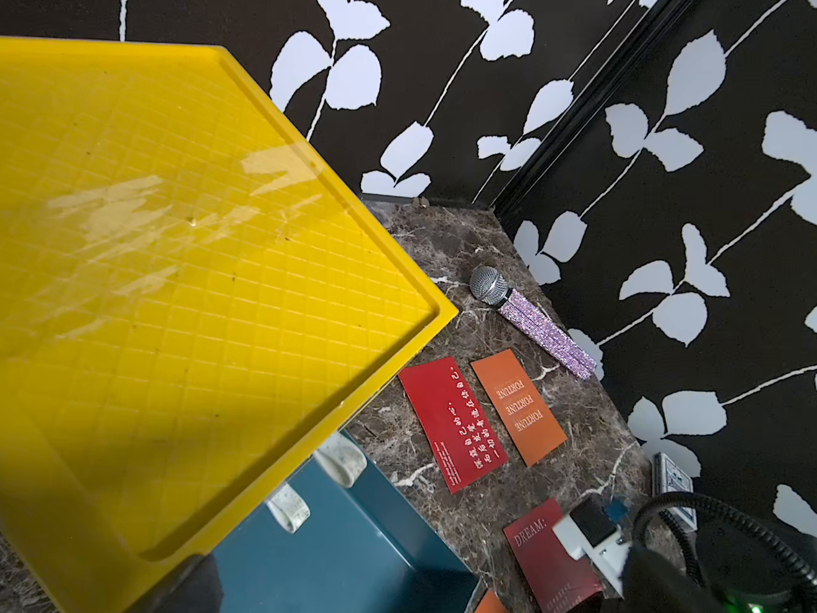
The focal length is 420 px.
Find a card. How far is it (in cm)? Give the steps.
Position in the image: (468, 450)
Endpoints: (430, 363), (480, 476)
Size in the image = √((480 − 430)² + (476 − 363)²) = 124 px
Real size ≈ 13.8 cm
Distance = focal length × real size / size in the image = 420 × 13.8 / 124 = 46.7 cm
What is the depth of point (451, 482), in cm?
44.4
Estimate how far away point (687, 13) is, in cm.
62.4
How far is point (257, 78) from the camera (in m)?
0.453
